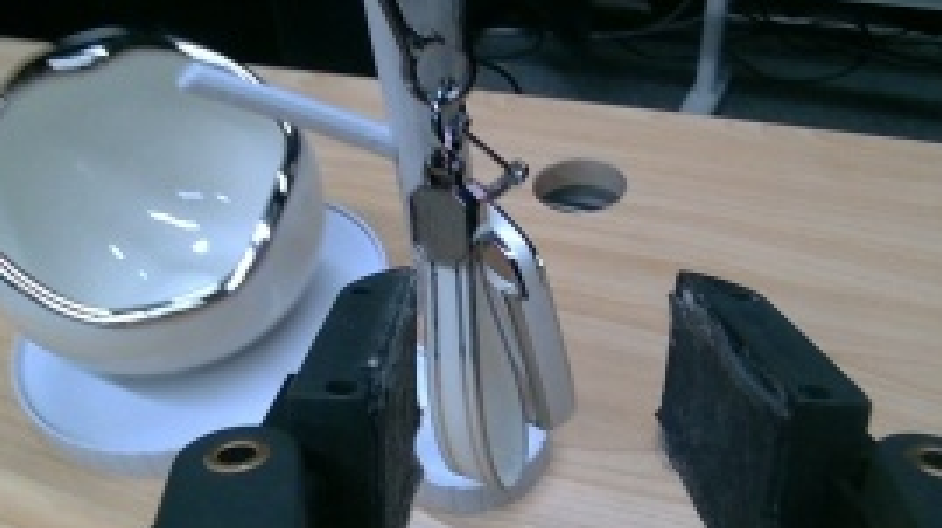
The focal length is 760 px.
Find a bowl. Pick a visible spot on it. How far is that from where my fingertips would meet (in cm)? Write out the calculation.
Where the fingertips would meet: at (541, 365), depth ≈ 11.2 cm
Bowl: at (134, 194), depth ≈ 33.2 cm
Ahead = object depth − fingertip depth = 33.2 − 11.2 = 22.0 cm
Right of the fingertips ≈ -16.0 cm
Down from the fingertips ≈ -5.9 cm
Total distance = √(ahead² + right² + down²) = √(22.0² + (-16.0)² + (-5.9)²) = 27.8 cm
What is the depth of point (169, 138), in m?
0.325
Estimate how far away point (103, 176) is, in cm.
32.1
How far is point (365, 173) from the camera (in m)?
0.432
